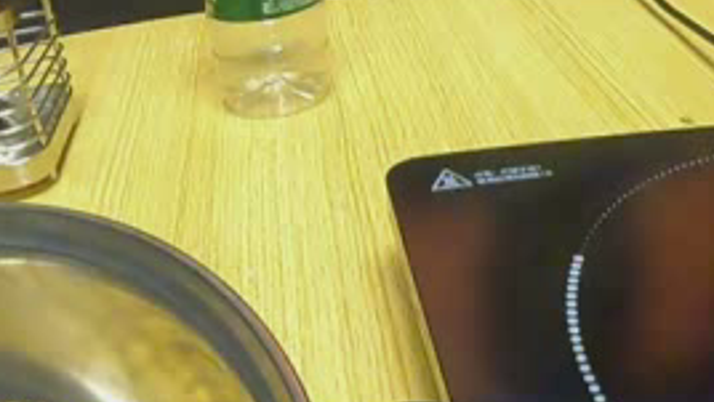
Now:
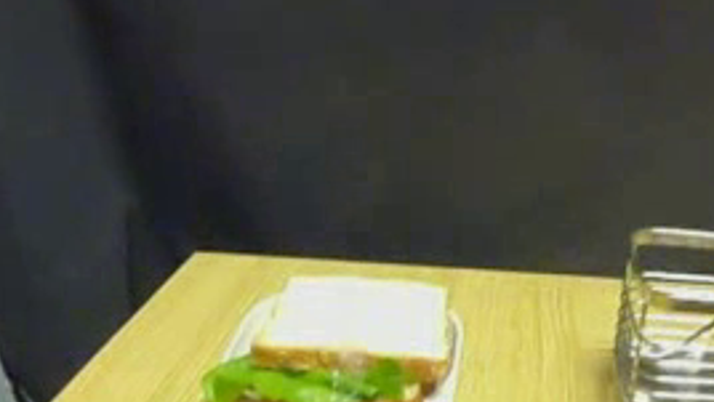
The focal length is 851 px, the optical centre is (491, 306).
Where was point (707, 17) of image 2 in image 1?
out of view
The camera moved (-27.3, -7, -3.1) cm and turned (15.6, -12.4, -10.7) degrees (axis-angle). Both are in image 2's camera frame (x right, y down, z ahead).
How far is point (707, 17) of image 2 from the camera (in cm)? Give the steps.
In image 1: out of view, so can't triangulate
Depth ≈ 66.0 cm
